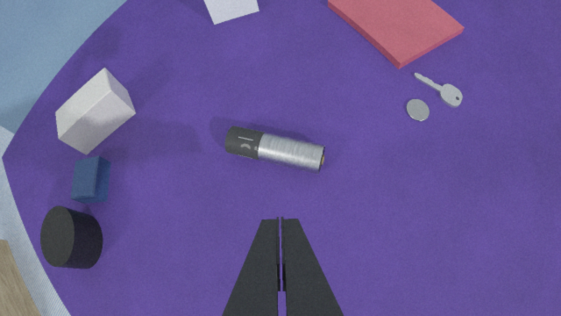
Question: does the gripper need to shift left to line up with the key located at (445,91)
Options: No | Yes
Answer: No

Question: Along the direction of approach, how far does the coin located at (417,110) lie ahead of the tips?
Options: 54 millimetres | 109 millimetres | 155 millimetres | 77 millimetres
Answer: 109 millimetres

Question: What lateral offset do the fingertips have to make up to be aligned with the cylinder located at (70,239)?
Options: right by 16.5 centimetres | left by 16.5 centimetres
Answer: left by 16.5 centimetres

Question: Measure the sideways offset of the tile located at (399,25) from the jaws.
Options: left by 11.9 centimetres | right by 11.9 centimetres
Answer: right by 11.9 centimetres

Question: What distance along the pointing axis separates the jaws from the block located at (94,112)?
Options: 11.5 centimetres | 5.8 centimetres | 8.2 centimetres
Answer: 11.5 centimetres

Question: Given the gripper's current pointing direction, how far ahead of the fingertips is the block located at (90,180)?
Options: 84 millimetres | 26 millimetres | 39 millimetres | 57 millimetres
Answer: 84 millimetres

